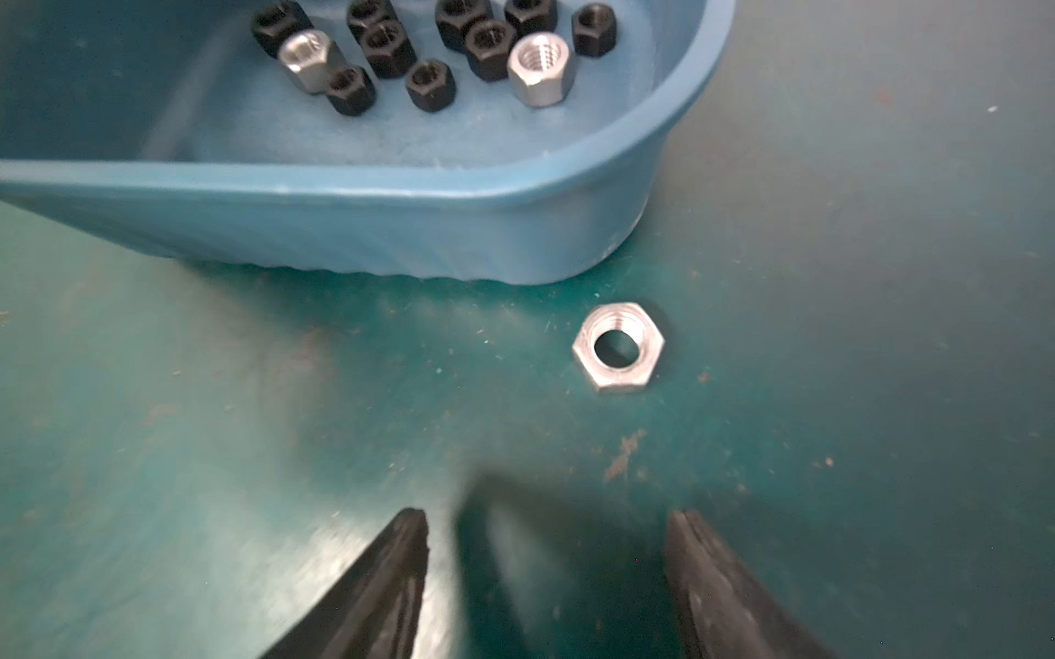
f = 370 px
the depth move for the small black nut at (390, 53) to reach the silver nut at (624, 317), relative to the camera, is closer
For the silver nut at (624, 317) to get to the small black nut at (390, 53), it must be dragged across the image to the left.
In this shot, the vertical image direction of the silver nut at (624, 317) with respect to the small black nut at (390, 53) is down.
